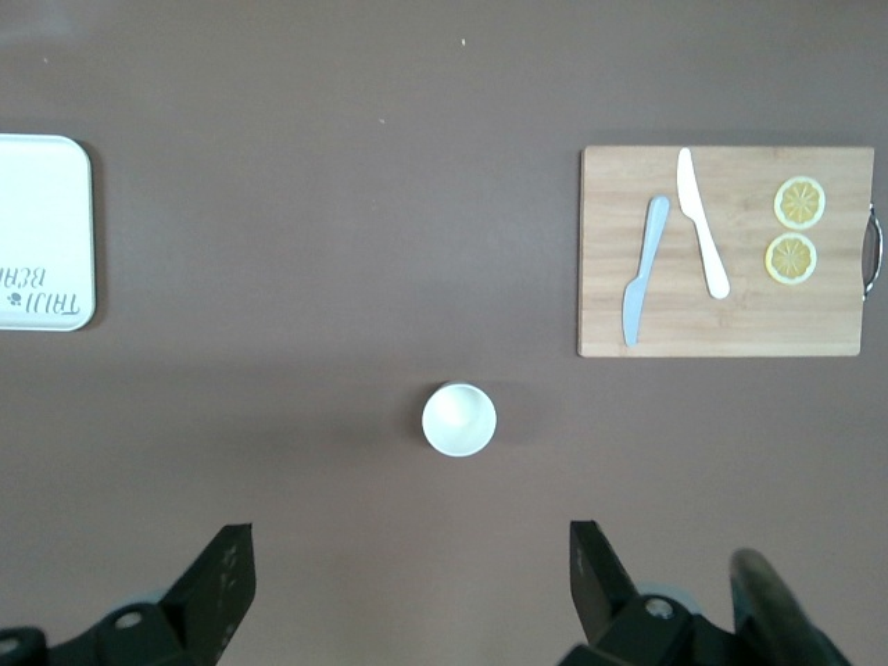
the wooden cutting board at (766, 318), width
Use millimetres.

325 mm

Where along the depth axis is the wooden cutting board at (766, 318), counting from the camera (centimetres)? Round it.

62 cm

